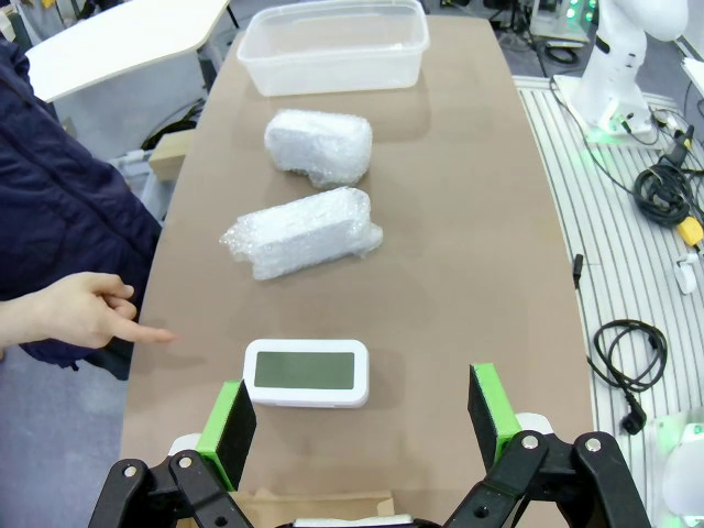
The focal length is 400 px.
* **the spot at 520,185 behind the spot at 540,373 (depth):** 12 centimeters
* **which farther the spot at 678,453 or the spot at 200,134:** the spot at 200,134
* **estimated depth of the spot at 64,249:** 48 centimeters
* **the spot at 375,212 camera depth:** 55 centimeters
* **viewer distance to the spot at 425,405:** 43 centimeters
* **dist the spot at 520,185 to the spot at 540,373:** 28 centimeters
* **real distance the spot at 200,134 to the spot at 425,405:** 59 centimeters
